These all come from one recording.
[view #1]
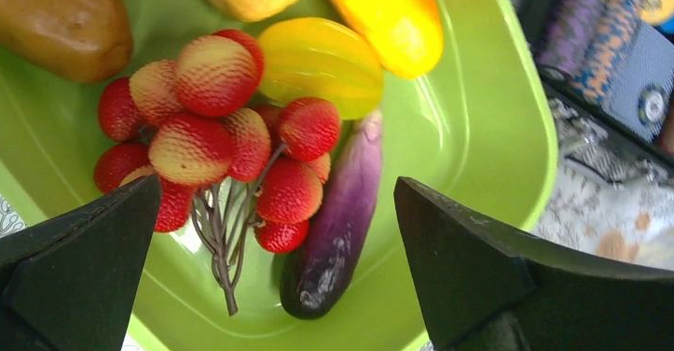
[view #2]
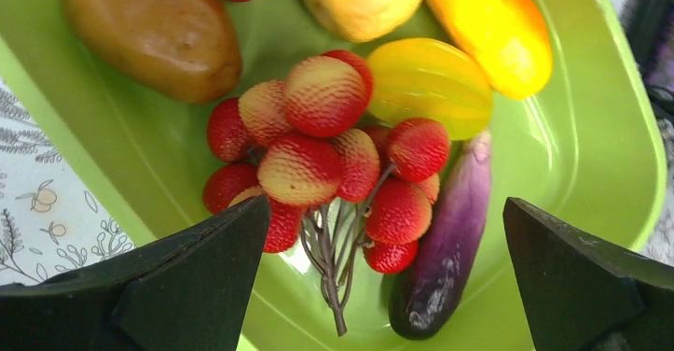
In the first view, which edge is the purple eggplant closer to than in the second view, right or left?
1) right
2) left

2

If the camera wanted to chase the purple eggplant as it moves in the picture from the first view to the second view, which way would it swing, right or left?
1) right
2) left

1

